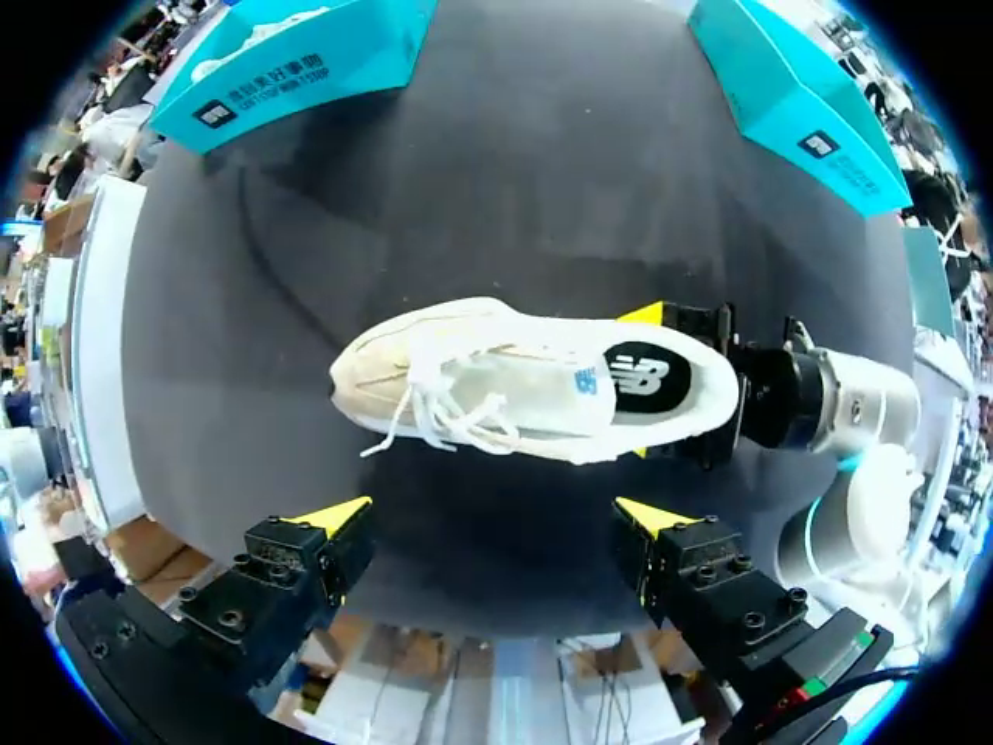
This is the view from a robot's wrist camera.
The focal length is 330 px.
If the picture were mirrored horizontally, on which side of the insole would the shoe show up, left or right? Return JSON.
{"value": "right"}
From the camera's view, which way should the insole not be slid if it is meant to get closer to the shoe sideways: right or left? Return JSON.
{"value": "right"}
